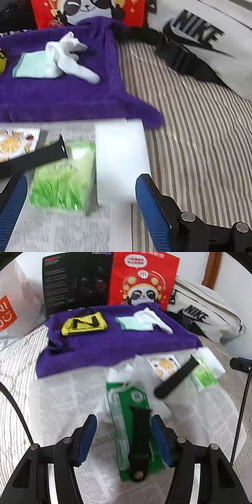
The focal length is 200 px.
At what distance from the camera does the fruit-print card seen at x=12, y=146 appear? Roughly is fine.

around 20 centimetres

Is the green tissue pack seen at x=68, y=180 less than 11 centimetres away from where the picture was taken?

no

what is the distance from camera to the surface at x=109, y=46 minus the distance to the surface at x=70, y=108
Roughly is fine.

around 8 centimetres

Range to the white block seen at x=121, y=158? Roughly is fine.

around 19 centimetres

